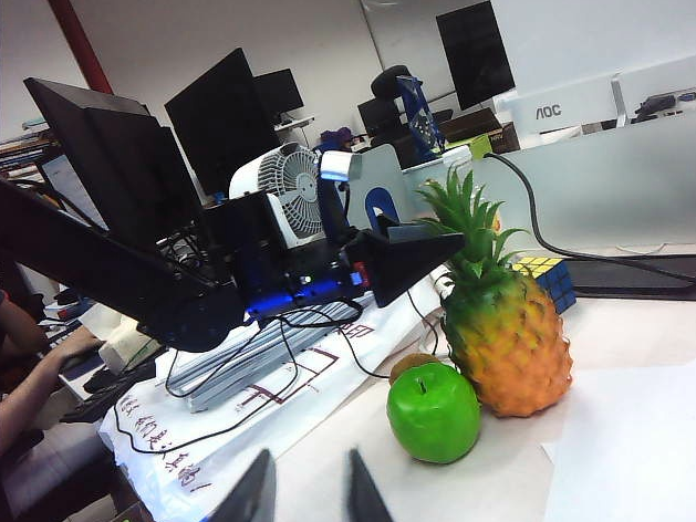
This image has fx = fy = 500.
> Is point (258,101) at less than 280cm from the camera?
Yes.
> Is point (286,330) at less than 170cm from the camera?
Yes.
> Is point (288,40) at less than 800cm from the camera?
Yes.
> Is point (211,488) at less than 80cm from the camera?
Yes.
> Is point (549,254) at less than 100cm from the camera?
Yes.
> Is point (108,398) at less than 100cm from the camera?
Yes.
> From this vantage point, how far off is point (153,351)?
95.6cm.
